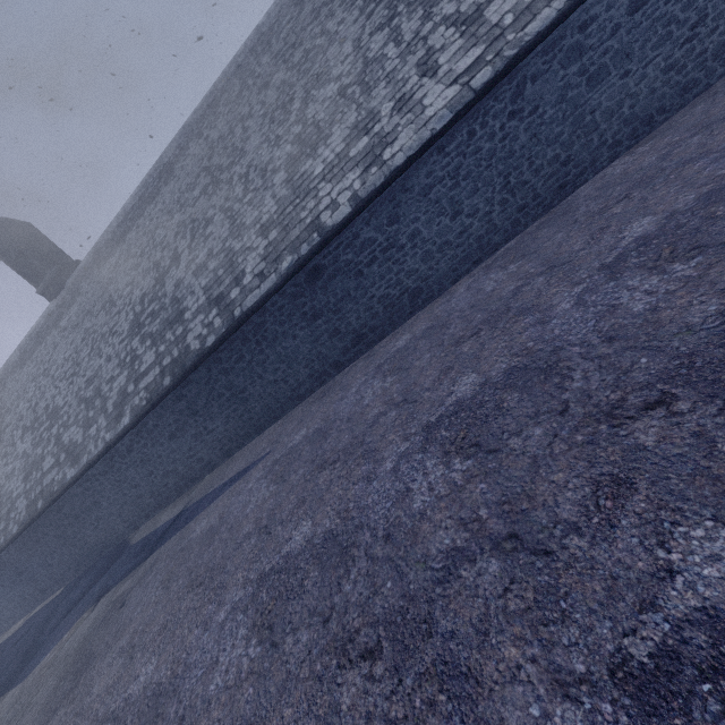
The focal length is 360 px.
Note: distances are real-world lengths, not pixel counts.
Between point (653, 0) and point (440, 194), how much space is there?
183 inches

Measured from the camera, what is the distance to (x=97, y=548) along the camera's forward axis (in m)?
14.0

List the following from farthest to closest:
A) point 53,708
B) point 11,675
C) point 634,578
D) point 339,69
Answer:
1. point 11,675
2. point 339,69
3. point 53,708
4. point 634,578

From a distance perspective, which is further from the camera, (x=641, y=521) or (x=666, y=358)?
(x=666, y=358)

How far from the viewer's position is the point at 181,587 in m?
7.04

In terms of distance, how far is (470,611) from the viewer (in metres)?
2.91

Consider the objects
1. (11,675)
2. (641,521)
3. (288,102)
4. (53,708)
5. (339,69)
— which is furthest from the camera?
(11,675)

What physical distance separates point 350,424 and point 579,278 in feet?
15.0

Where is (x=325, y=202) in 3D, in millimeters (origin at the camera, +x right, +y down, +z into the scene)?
(-868, -3779, 8547)

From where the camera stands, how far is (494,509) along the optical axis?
11.3 ft

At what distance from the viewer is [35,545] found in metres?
14.2

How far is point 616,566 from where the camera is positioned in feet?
8.04

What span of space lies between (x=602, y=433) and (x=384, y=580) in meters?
2.55

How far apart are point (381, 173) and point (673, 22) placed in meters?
5.75

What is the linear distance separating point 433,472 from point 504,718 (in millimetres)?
2313

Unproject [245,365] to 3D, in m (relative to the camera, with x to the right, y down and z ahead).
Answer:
(-3.27, 0.08, 10.12)

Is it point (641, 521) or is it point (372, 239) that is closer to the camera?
point (641, 521)

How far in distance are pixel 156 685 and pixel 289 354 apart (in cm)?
683

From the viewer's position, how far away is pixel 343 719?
2.98m

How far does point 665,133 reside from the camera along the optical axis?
6.81 m

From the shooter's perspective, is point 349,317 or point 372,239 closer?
point 372,239

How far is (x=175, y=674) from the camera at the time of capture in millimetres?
5090

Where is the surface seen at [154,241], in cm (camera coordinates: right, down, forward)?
(-737, -427, 1284)
